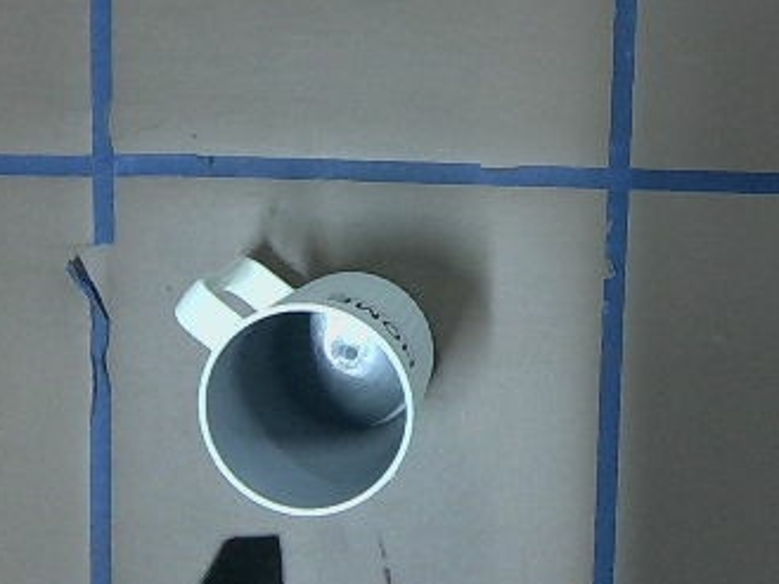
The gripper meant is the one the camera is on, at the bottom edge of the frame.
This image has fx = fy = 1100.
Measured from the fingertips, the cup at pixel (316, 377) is 37.8 cm away.
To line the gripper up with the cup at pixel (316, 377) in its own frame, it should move 11.4 cm to the left and 8.1 cm down.
